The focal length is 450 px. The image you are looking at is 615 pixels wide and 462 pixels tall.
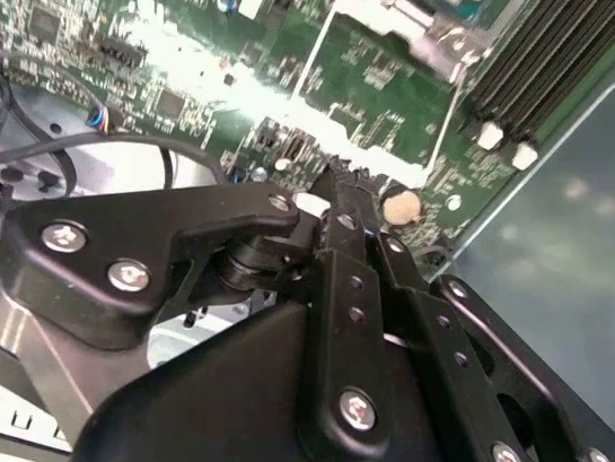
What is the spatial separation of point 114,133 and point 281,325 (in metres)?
0.160

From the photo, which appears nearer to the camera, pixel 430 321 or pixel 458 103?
pixel 430 321

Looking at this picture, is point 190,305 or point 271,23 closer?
point 190,305

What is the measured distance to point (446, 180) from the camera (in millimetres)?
224

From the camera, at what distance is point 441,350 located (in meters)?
0.085

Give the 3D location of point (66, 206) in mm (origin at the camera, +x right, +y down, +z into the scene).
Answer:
(-41, -4, 75)

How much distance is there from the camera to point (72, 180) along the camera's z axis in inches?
8.37

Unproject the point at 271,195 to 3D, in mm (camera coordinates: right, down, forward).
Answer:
(-10, -9, 121)

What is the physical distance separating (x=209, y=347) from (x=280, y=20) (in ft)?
0.450

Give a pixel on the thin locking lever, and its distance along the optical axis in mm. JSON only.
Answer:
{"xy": [439, 141], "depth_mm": 211}

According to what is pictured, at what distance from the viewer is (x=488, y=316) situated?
11.3 cm

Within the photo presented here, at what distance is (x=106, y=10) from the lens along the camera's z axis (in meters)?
0.180

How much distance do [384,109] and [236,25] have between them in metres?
0.074

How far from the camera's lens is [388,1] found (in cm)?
17.0

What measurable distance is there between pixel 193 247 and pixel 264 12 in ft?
0.370

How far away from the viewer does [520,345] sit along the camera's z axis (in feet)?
0.353

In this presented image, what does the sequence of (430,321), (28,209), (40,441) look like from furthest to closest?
(40,441) → (430,321) → (28,209)

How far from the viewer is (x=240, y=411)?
6.1cm
